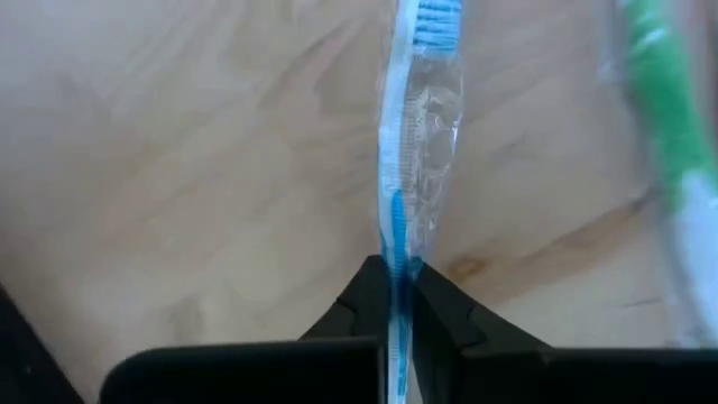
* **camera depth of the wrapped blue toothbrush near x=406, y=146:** 4 inches.
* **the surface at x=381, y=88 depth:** 4 inches.
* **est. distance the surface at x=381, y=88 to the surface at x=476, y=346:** 3 inches.
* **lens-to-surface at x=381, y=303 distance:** 3 inches.
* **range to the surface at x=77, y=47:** 5 inches.
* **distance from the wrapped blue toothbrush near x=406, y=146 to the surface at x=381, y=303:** 2 inches.
